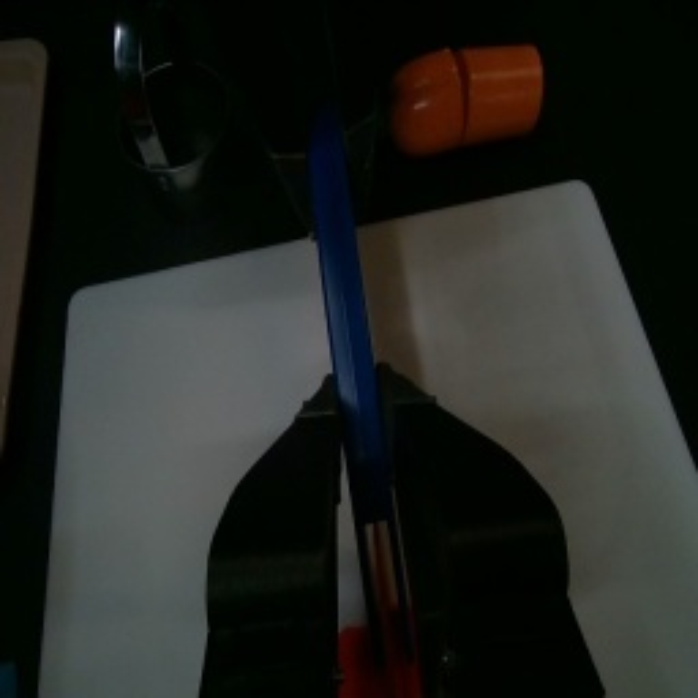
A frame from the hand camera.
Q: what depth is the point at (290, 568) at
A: 2.8 in
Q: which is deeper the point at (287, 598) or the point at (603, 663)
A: The point at (603, 663)
